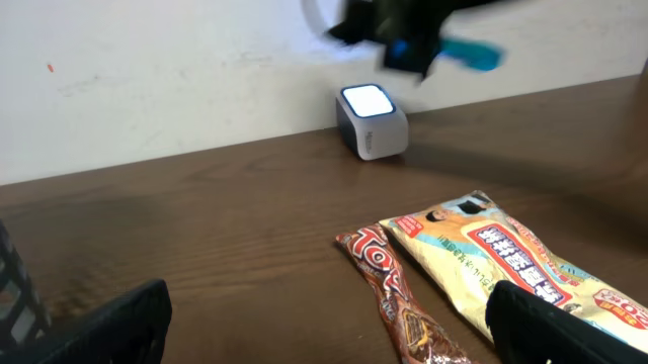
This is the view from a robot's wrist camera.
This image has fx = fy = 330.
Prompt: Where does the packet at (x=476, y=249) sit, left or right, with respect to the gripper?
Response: Right

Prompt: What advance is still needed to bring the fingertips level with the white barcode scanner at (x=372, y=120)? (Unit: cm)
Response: 41.5 centimeters

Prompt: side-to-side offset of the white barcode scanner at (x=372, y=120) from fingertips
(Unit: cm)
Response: 6.8 centimeters to the right

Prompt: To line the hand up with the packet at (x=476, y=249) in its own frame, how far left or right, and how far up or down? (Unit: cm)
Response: 12.9 centimeters to the right / 10.4 centimeters down

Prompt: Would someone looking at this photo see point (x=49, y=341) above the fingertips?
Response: No

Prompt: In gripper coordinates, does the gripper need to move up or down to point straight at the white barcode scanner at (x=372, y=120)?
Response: Down

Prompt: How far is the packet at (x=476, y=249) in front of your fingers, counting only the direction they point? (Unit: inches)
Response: 6.2 inches

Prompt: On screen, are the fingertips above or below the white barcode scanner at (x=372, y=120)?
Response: Below

